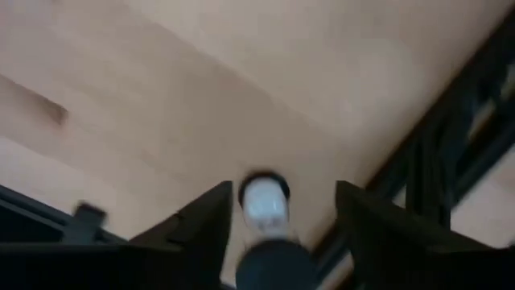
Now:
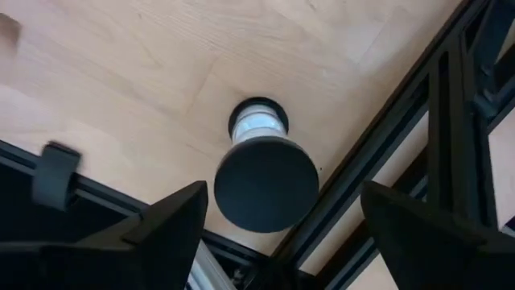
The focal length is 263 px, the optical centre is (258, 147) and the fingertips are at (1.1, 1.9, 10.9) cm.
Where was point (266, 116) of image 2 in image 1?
[272, 191]
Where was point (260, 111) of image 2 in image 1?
[266, 186]
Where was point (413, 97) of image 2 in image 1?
[394, 179]
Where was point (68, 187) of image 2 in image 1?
[94, 238]
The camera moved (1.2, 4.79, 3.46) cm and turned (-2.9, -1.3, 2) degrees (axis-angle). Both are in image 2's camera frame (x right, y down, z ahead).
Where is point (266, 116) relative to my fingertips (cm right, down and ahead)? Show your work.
Match in image 1: (272, 191)
Lens distortion: small
Corrected for the turn = (272, 191) rotated by (2.9, 1.3, -2) degrees = (279, 177)
Disparity in y = 177 - 116 = 61 px
Pixels from centre = 177 - 147 = 30 px
Depth = (focal length · move down - pixels from centre · move ahead) / disparity = (263 · 4.79 - 30 · 3.46) / 61 = (1259.77 - 103.8) / 61 = 1155.97 / 61 = 19.0 cm
Right of the camera = (x - centre x) · depth / focal length = (266 - 258) · 19.0 / 263 = 0.6 cm
Down from the camera = (y - centre y) · depth / focal length = (116 - 147) · 19.0 / 263 = -2.2 cm
Offset = (right, down, depth) - fingertips = (0.6, -2.2, 19.0) - (1.1, 1.9, 10.9) = (-0.5, -4.1, 8.1) cm
If I closed now, would that point be between the fingertips? no
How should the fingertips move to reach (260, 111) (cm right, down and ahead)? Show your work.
Match in image 1: (266, 186)
Lens distortion: small
Corrected for the turn = (266, 186) rotated by (2.9, 1.3, -2) degrees = (273, 172)
Disparity in y = 172 - 111 = 61 px
Pixels from centre = 172 - 147 = 25 px
Depth = (focal length · move down - pixels from centre · move ahead) / disparity = (263 · 4.79 - 25 · 3.46) / 61 = (1259.77 - 86.5) / 61 = 1173.27 / 61 = 19.2 cm
Right of the camera = (x - centre x) · depth / focal length = (260 - 258) · 19.2 / 263 = 0.1 cm
Down from the camera = (y - centre y) · depth / focal length = (111 - 147) · 19.2 / 263 = -2.6 cm
Offset = (right, down, depth) - fingertips = (0.1, -2.6, 19.2) - (1.1, 1.9, 10.9) = (-1.0, -4.5, 8.3) cm
If I closed now, would that point be between the fingertips? no
